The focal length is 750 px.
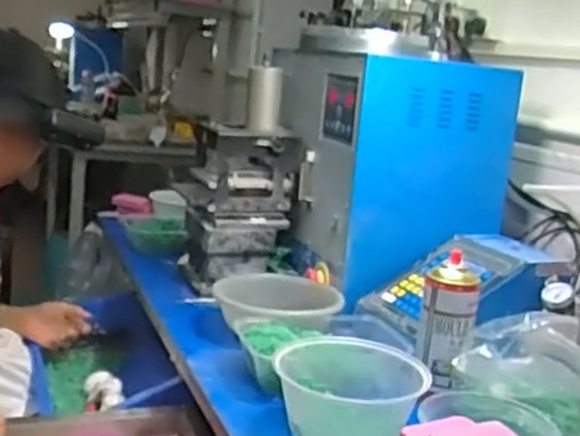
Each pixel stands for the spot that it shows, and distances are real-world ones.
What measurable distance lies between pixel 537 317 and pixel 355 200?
1.054 ft

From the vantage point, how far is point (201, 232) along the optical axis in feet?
4.093

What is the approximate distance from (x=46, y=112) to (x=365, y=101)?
0.434 meters

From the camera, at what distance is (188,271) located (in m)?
1.320

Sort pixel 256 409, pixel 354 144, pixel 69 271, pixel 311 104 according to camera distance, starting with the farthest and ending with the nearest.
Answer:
pixel 69 271, pixel 311 104, pixel 354 144, pixel 256 409

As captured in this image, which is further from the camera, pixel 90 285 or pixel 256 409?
pixel 90 285

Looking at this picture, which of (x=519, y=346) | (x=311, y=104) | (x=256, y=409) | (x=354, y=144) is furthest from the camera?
(x=311, y=104)

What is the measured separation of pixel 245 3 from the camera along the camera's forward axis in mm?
2606

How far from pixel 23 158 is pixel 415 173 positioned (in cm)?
56.8

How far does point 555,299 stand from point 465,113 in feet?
0.999

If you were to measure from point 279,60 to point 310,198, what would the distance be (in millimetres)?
278

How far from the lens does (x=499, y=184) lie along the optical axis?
1147mm

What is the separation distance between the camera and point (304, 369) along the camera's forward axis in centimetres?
86.3

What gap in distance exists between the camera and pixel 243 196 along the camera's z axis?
3.966ft

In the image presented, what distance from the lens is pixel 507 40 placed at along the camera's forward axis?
1.356 metres

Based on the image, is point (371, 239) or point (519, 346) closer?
point (519, 346)

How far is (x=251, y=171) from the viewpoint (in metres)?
1.255

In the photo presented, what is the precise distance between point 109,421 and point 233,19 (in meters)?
1.968

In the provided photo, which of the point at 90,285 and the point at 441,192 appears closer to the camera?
the point at 441,192

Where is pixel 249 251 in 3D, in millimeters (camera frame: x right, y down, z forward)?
(-67, 55, 1230)

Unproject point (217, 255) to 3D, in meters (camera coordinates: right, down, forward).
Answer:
(-0.116, 0.060, 1.207)

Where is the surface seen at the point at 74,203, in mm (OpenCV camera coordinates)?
(-784, -54, 2775)

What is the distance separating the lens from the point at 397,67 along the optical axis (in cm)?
105.4
